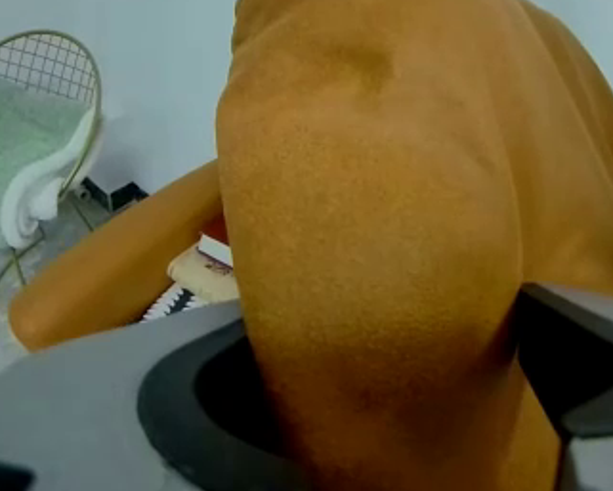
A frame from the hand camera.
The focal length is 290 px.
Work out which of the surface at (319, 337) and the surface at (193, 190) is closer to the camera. the surface at (319, 337)
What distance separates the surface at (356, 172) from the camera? 59 mm
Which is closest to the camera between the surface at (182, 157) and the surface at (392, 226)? the surface at (392, 226)
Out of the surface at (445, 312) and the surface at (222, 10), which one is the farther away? the surface at (222, 10)
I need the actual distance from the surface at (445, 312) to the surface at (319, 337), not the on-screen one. 28 mm
